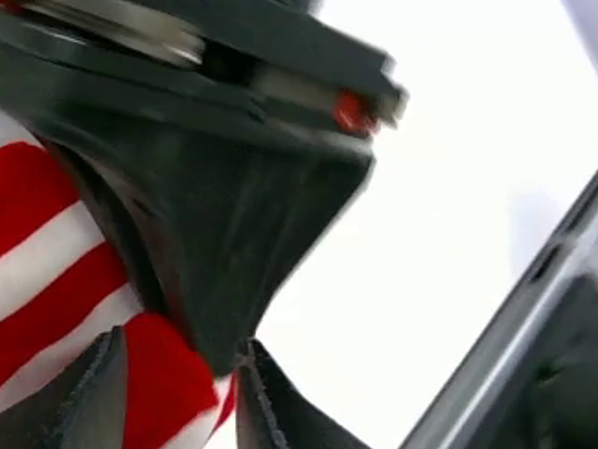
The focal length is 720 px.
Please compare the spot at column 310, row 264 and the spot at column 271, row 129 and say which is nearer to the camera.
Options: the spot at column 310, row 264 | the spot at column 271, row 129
the spot at column 271, row 129
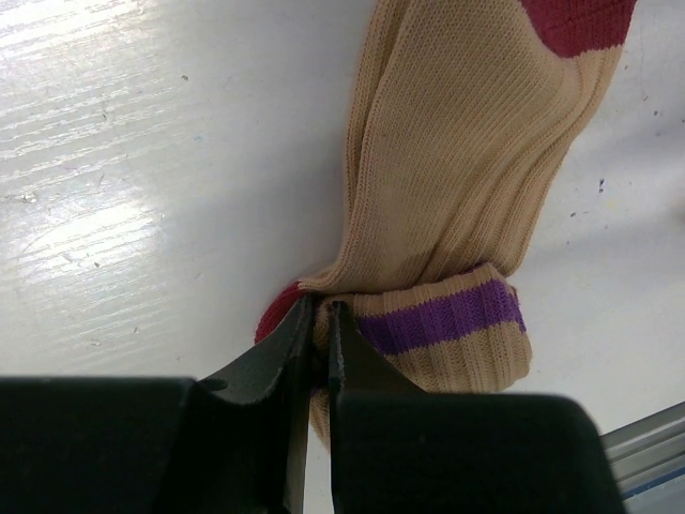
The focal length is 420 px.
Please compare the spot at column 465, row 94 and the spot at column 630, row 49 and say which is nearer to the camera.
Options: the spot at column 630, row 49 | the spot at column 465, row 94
the spot at column 465, row 94
